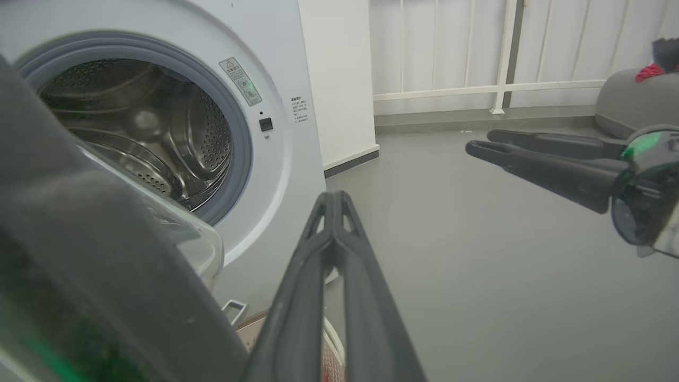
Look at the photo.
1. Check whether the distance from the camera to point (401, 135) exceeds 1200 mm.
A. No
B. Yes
B.
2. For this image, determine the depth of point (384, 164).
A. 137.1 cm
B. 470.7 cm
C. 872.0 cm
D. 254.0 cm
A.
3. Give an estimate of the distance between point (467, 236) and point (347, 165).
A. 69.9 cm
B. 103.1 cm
A.
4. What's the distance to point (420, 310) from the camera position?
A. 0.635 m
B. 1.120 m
A.
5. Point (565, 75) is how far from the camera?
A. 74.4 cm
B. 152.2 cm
B.
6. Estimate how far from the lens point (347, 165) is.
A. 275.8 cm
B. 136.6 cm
B.
